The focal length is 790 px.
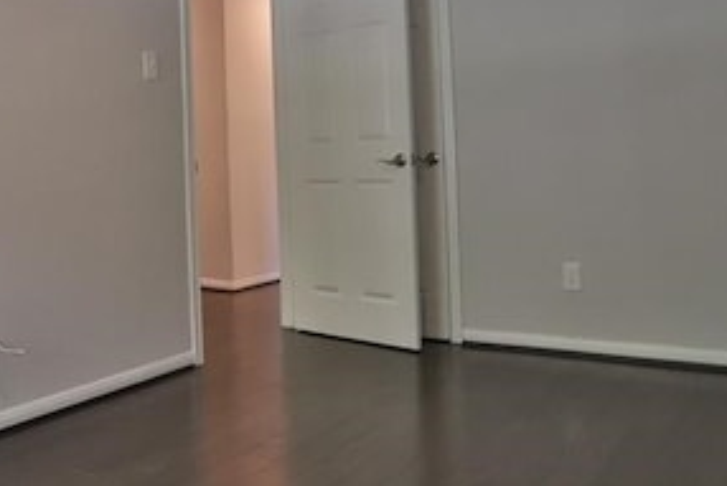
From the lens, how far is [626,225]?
3528mm

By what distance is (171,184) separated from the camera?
11.3 feet

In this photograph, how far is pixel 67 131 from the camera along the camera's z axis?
2.95 metres

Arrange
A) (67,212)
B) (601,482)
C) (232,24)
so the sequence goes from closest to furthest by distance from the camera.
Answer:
(601,482) → (67,212) → (232,24)

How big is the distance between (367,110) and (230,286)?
2.13m

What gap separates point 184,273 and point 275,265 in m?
2.33

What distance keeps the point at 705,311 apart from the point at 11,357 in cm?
273

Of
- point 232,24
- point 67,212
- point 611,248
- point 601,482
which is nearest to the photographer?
point 601,482

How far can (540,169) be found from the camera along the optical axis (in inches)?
145

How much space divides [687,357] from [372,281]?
140 cm

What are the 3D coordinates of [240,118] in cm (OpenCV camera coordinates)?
(-87, -88, 544)

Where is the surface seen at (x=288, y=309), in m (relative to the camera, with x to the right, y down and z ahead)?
(-0.42, 0.34, 4.33)

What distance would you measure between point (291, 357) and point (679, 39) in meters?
2.20

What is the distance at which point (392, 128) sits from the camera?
148 inches

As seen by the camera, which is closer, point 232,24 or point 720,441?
point 720,441

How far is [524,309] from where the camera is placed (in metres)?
3.80

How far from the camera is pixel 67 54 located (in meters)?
2.92

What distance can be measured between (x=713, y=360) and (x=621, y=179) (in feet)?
2.65

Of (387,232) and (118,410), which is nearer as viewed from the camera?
(118,410)

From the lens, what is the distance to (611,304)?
3.62m

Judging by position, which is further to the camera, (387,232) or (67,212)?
(387,232)

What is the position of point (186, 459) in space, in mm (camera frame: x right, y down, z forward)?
(-564, 669, 2555)

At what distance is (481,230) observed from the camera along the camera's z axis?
3.86 metres
